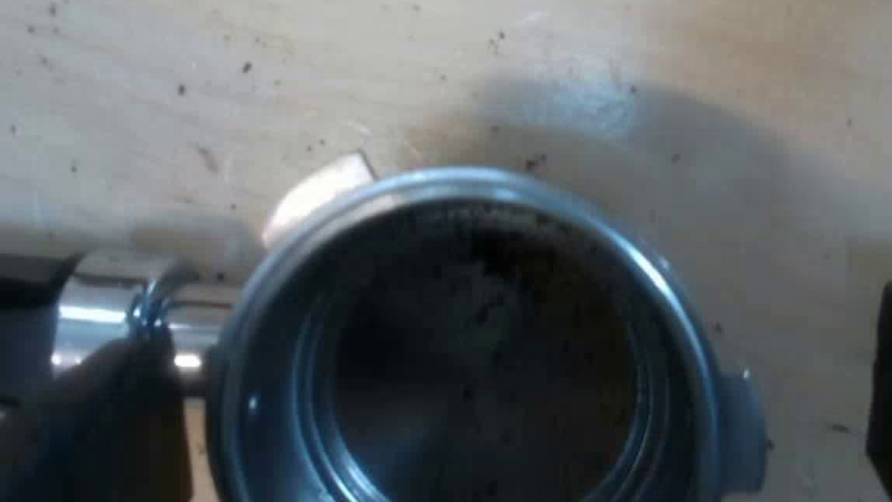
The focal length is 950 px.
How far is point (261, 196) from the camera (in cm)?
15.0
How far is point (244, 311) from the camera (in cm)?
10.3
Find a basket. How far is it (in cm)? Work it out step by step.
Location: (466, 187)
Edge pixels: (210, 359), (717, 359)
Apparent span = 717 - 210 = 507 px
Physical span ≈ 5.6 cm
Distance from the camera = focal length × physical span / apparent span = 950 × 5.6 / 507 = 10.5 cm
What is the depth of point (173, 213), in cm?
15.2
